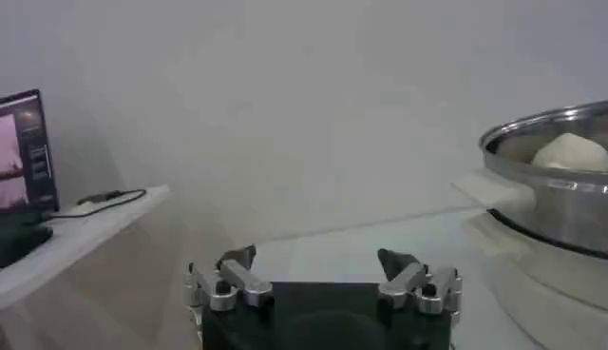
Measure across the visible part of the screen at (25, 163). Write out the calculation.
Actual size ~ 24.9 cm
Edge pixels: (19, 93), (30, 212)
Apparent size = sqrt((30 - 19)**2 + (212 - 93)**2) = 120 px
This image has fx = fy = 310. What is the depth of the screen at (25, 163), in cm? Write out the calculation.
Distance = focal length * actual size / apparent size = 310 * 24.9 / 120 = 64.3 cm
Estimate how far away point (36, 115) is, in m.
0.644
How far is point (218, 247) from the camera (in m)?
0.811
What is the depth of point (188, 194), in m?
0.775
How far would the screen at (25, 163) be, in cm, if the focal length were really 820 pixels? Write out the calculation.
Distance = focal length * actual size / apparent size = 820 * 24.9 / 120 = 170.2 cm
